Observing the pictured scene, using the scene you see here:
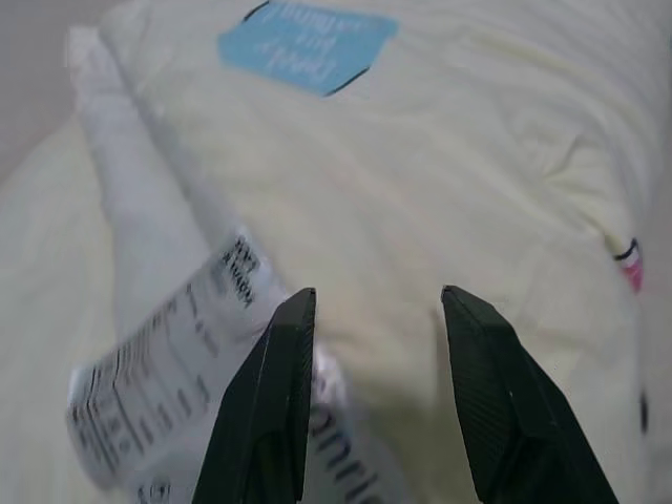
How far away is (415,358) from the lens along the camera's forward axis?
0.120 metres

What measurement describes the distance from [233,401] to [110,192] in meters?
0.180

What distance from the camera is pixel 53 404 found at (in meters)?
0.154

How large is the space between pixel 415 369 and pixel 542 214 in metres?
0.079

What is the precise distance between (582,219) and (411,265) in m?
0.085

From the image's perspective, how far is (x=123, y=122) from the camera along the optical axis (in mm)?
238

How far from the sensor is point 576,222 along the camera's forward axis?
165mm

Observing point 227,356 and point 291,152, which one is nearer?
point 227,356

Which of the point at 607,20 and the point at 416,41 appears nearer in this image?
the point at 416,41

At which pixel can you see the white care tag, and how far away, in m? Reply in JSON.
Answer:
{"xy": [169, 368], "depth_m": 0.135}

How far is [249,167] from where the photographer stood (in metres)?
0.152

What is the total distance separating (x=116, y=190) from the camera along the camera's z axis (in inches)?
8.24

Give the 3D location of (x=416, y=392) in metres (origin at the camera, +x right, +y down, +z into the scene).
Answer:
(0.022, 0.041, 0.117)

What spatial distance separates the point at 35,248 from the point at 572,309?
0.234m

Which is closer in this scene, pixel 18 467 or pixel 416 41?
pixel 18 467

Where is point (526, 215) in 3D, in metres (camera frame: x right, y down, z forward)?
(0.068, -0.010, 0.151)

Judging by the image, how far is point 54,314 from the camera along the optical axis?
179mm

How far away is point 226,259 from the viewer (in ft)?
0.452
